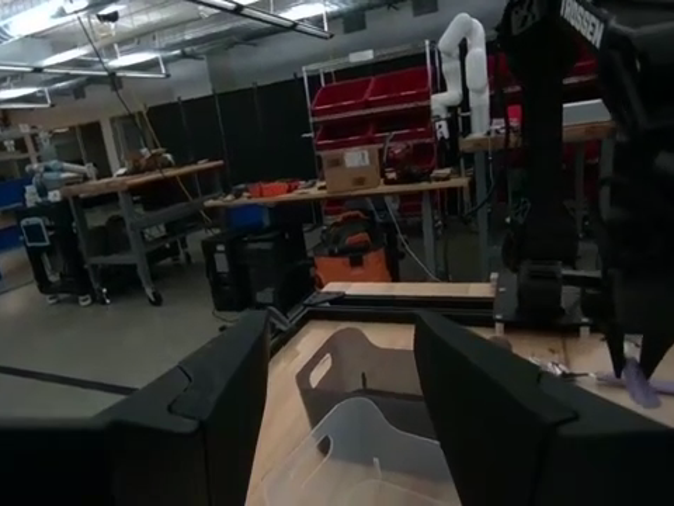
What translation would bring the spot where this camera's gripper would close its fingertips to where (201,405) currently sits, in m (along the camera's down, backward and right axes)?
(0.001, 0.049, -0.022)

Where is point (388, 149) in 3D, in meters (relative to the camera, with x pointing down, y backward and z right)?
(-0.711, -3.168, 0.347)

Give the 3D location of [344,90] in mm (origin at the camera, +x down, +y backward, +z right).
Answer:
(-1461, -4113, 62)

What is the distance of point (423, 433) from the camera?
40.1 cm

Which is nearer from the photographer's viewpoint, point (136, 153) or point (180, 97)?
point (136, 153)

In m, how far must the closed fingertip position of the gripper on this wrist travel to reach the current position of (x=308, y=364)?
0.377

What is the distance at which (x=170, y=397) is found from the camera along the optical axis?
63 mm

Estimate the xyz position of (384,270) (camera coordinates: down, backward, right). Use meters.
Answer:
(0.113, -2.957, 0.297)

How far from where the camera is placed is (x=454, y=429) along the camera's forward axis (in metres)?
0.087

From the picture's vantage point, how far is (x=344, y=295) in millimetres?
856

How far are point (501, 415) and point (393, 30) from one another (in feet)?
18.008

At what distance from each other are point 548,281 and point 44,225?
13.410 ft

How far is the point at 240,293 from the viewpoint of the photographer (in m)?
3.196

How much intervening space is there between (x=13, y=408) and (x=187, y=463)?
2924 millimetres

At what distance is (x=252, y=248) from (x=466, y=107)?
162.4 centimetres

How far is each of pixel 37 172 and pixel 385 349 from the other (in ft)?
13.250

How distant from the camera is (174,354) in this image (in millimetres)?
2697

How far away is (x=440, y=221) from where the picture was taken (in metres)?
3.500

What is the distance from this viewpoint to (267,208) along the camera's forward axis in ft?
11.438

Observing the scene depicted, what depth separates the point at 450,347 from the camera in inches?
3.43

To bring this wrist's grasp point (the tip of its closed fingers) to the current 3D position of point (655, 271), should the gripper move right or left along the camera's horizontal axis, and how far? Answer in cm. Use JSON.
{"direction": "right", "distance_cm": 22.5}

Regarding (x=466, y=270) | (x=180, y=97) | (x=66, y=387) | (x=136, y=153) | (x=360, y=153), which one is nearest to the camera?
(x=66, y=387)

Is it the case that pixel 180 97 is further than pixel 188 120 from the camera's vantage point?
Yes

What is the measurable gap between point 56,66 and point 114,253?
2.932 meters

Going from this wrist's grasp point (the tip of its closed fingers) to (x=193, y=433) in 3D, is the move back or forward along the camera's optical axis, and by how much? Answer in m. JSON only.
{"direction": "back", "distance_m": 0.056}

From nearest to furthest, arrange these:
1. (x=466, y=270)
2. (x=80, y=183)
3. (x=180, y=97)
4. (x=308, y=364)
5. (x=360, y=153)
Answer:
(x=308, y=364), (x=360, y=153), (x=466, y=270), (x=80, y=183), (x=180, y=97)

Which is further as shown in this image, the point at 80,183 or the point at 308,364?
the point at 80,183
